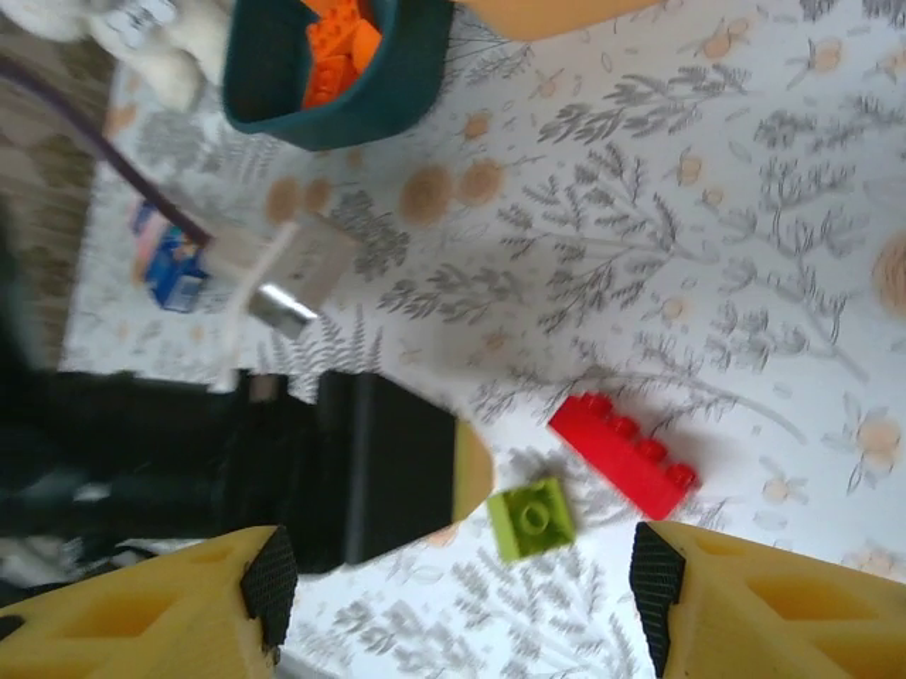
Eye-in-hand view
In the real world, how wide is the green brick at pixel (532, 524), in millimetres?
37 millimetres
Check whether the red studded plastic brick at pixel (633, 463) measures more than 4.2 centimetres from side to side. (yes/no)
No
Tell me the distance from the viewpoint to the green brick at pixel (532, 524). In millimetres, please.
261 millimetres
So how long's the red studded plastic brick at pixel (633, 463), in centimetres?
6.2 centimetres
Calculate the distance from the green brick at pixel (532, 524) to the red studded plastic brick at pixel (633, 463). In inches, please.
2.4 inches
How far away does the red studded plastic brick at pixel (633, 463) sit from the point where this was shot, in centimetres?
22.8 centimetres
